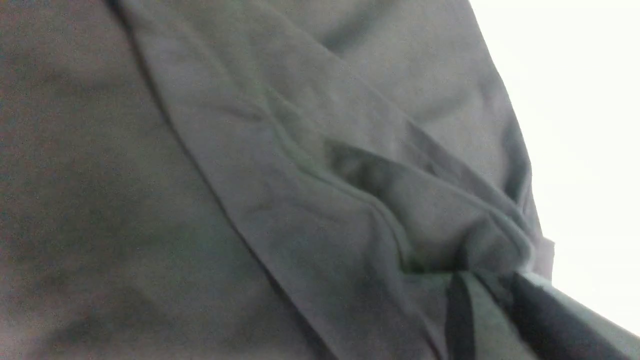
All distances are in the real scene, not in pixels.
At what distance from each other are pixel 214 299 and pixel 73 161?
0.208 feet

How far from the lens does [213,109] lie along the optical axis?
157 millimetres

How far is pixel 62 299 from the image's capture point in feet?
0.460

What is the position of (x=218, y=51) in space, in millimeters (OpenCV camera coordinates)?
(-39, -48, 160)

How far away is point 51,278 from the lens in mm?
140

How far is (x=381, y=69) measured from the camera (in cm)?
18.3

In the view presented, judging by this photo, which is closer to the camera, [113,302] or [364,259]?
[113,302]

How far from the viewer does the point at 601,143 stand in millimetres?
215

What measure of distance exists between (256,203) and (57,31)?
3.30 inches

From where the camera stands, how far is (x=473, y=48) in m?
0.198

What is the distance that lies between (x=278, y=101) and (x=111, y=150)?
5.9 centimetres

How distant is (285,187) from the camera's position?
16.2 cm

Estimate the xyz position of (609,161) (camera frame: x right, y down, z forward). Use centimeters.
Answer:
(13.3, -1.3, 21.6)

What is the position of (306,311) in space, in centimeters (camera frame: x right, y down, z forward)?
(-0.8, 4.4, 16.0)

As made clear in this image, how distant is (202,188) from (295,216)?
3.4cm

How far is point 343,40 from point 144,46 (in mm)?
73

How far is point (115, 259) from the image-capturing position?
0.481 feet

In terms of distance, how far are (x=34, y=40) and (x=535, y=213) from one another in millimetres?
199

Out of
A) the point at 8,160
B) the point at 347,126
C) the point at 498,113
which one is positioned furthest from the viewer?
the point at 498,113

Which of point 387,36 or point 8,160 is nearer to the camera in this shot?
point 8,160

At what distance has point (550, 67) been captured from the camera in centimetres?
20.9

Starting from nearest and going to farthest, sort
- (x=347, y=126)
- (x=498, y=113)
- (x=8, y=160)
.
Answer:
(x=8, y=160), (x=347, y=126), (x=498, y=113)

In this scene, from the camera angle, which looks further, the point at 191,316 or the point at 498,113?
the point at 498,113
